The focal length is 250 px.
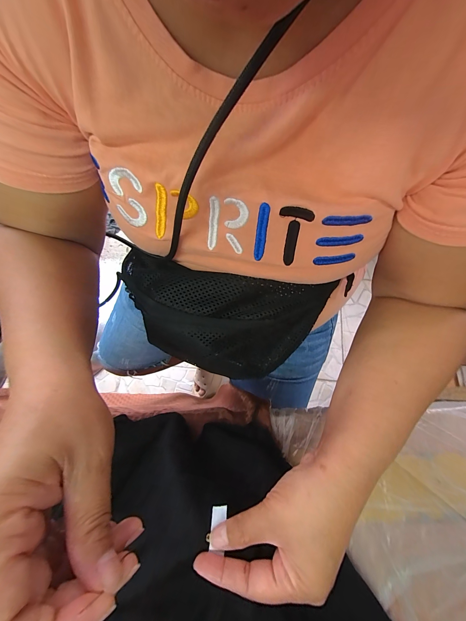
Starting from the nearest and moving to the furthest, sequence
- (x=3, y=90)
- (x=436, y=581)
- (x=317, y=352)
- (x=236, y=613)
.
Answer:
(x=3, y=90) < (x=236, y=613) < (x=436, y=581) < (x=317, y=352)

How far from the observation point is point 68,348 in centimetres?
16.9

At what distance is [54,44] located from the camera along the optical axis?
13.7 cm

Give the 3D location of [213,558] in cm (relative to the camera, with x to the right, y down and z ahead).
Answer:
(-1.4, 18.0, 18.2)

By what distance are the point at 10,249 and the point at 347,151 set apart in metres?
0.274

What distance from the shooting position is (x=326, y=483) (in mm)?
167

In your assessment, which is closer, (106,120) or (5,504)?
(5,504)

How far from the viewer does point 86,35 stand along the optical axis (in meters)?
0.134

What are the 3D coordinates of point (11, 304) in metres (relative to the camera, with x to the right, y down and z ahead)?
(-0.169, -0.004, 0.193)

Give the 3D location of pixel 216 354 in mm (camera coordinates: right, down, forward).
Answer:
(-17, 45, 259)

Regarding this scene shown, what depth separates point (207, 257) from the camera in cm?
22.0

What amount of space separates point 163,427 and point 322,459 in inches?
7.33

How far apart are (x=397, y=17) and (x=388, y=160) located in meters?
0.056

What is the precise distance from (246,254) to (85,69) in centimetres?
14.3

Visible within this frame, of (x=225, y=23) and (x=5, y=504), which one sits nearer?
(x=5, y=504)

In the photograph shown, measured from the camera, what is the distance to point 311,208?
0.168 metres

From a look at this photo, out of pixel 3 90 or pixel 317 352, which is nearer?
pixel 3 90

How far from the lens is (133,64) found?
0.468ft

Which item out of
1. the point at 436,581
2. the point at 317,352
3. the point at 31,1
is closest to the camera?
the point at 31,1

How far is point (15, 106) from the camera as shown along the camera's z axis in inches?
6.17

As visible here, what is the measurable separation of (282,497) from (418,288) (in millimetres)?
199

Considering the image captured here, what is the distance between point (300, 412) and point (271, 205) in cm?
24.5

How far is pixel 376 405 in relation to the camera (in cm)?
18.9
